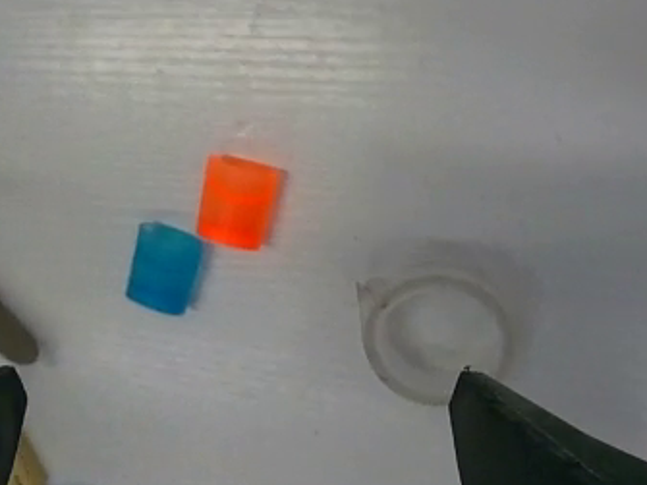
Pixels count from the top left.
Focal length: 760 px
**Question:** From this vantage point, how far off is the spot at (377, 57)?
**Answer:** Approximately 26.8cm

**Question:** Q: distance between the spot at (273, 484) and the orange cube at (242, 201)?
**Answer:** Approximately 12.2cm

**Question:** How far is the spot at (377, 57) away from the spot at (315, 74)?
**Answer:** Approximately 2.2cm

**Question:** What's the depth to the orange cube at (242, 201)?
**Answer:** Approximately 28.0cm

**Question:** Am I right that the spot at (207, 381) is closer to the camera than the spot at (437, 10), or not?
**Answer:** No

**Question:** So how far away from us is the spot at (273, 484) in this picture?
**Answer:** Approximately 31.3cm

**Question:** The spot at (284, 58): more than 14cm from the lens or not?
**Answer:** Yes

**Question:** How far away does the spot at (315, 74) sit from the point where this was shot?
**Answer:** Approximately 27.3cm

